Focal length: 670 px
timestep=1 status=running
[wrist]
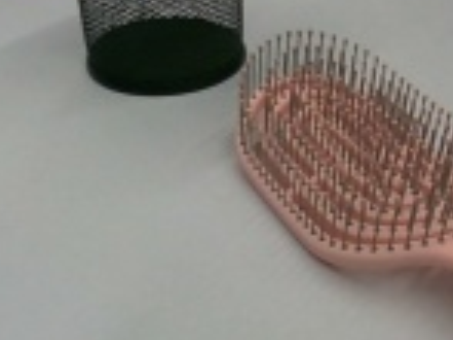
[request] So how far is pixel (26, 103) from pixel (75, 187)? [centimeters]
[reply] 8.1 cm
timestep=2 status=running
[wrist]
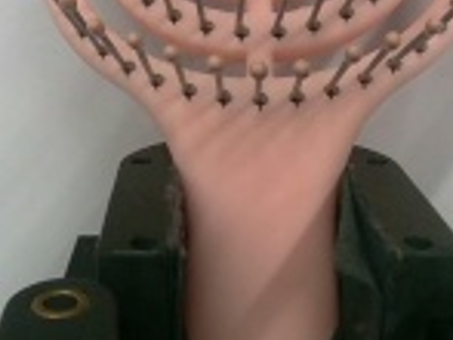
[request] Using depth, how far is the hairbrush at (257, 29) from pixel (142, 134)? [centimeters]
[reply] 3.6 cm
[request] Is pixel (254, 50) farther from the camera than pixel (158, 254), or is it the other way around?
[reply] pixel (254, 50)
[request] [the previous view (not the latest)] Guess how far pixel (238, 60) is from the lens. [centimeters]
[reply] 34.8 cm
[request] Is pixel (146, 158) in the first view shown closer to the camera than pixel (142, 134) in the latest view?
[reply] nope
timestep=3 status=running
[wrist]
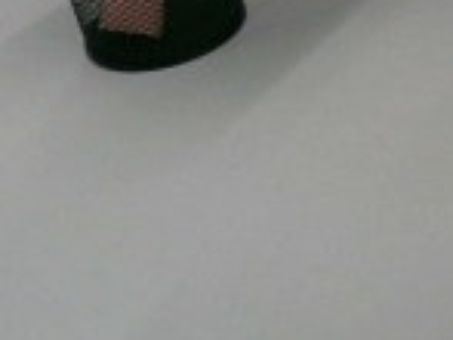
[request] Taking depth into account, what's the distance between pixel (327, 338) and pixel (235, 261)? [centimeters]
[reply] 4.3 cm
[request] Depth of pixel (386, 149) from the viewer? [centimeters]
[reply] 24.1 cm
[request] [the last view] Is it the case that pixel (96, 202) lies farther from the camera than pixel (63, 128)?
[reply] nope
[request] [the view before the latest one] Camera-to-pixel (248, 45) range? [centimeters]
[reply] 10.3 cm
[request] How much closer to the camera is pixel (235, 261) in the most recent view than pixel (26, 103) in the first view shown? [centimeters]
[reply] 11.8 cm
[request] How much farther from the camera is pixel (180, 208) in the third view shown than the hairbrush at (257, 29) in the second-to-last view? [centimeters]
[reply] 13.3 cm
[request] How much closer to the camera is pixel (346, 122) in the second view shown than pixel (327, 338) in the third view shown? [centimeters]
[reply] 8.0 cm
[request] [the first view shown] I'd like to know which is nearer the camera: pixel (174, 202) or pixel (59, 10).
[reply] pixel (174, 202)
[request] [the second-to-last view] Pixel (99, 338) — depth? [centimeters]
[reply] 7.0 cm
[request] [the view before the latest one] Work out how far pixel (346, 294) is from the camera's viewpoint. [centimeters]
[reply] 9.0 cm
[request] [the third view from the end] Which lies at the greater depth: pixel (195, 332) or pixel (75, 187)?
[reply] pixel (75, 187)
